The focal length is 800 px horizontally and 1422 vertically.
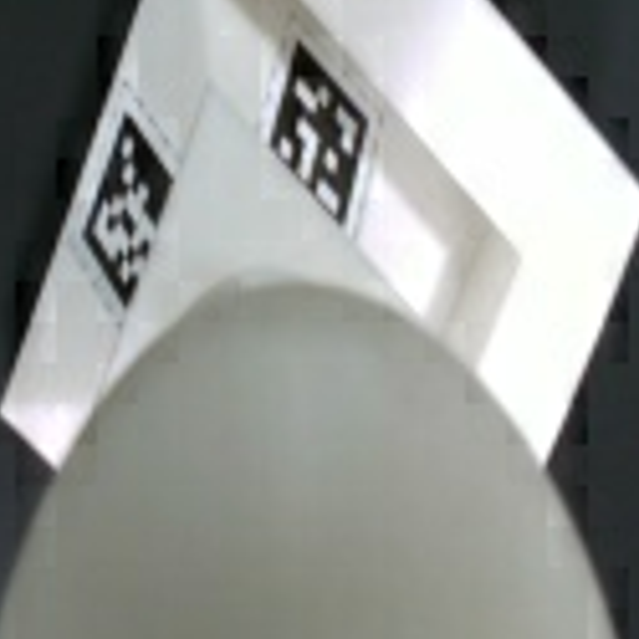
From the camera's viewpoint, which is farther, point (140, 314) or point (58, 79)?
point (58, 79)

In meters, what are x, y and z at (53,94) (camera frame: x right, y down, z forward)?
(-0.065, -0.031, 0.191)

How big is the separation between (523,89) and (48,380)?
114mm

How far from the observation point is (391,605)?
0.065 meters

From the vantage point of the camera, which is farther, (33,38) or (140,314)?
(33,38)

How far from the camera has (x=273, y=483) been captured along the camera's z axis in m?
0.066

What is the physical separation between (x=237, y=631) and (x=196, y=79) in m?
0.124

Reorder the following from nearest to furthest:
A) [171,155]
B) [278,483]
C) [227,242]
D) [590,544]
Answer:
[278,483] < [227,242] < [171,155] < [590,544]

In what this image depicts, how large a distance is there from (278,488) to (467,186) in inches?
4.76

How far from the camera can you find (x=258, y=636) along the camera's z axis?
0.208 ft

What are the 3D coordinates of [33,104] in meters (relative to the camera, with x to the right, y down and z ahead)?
(-0.070, -0.030, 0.191)

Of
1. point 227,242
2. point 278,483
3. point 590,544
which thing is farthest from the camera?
point 590,544

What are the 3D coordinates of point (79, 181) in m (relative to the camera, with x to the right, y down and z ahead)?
(-0.059, -0.019, 0.195)

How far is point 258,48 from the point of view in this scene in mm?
182

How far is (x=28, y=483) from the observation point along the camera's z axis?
0.672 ft

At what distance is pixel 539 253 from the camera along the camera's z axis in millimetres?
184

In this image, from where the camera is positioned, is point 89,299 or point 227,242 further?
point 89,299

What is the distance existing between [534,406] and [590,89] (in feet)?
0.171

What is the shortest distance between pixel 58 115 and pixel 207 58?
41mm

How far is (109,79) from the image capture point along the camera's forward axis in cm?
19.2

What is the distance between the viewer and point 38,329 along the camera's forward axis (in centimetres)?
18.9

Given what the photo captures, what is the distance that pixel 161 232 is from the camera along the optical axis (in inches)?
5.43
